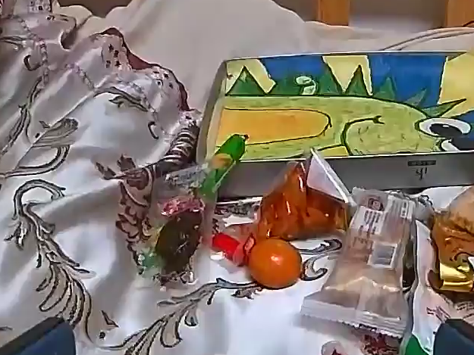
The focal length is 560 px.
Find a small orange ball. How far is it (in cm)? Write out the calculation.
Position in the image: (274, 262)
Edge pixels: (246, 263), (301, 263)
Size in pixels = 301 − 246 = 55 px
Real size ≈ 3.5 cm
Depth = focal length × real size / size in pixels = 560 × 3.5 / 55 = 35.6 cm
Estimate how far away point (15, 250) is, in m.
0.32
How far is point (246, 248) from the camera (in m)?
0.36
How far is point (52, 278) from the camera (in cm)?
31.5
